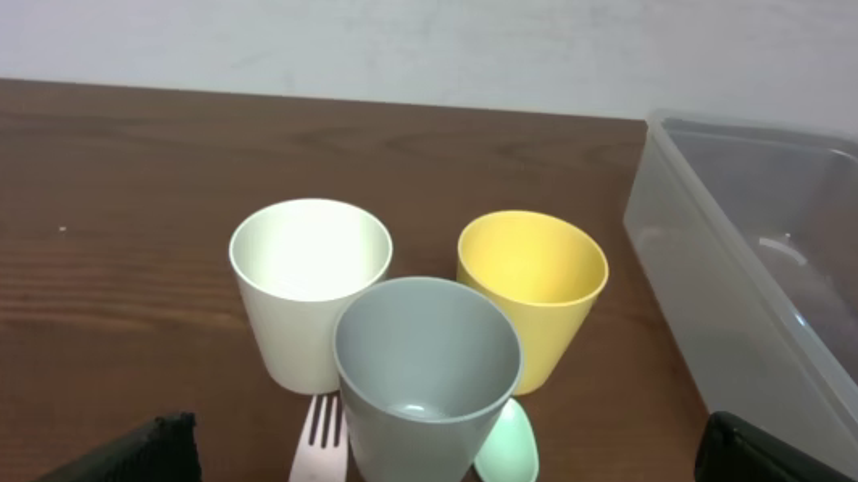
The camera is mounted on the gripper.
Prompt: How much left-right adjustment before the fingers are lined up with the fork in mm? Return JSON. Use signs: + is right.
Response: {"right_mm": -58}

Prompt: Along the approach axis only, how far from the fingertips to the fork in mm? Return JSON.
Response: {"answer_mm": 113}

